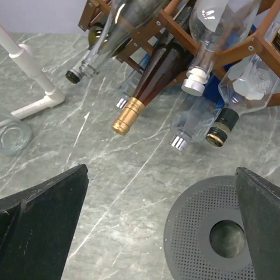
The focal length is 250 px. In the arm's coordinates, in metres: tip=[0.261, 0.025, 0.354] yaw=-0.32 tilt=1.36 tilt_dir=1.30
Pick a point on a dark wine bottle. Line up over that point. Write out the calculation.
Dark wine bottle: at (154, 78)
Spot straight below the gripper: (206, 234)
Error right in the image ≈ -0.065 m
Error up in the image ≈ 0.244 m
Image right, in the arm's axes = (cos(yaw), sin(yaw)) = (cos(-0.32), sin(-0.32)) = (0.949, -0.315)
Image up, in the arm's axes = (-sin(yaw), cos(yaw)) = (0.315, 0.949)
Move = error right * image right + error up * image up = -0.065 * (0.949, -0.315) + 0.244 * (0.315, 0.949) = (0.015, 0.252) m
Target = tip + move = (0.261, 0.025) + (0.015, 0.252) = (0.276, 0.277) m
Distance to move = sqrt(0.015^2 + 0.252^2) = 0.252 m
Lined up before moving (within 0.02 m)? 0.252 >= 0.02, so no
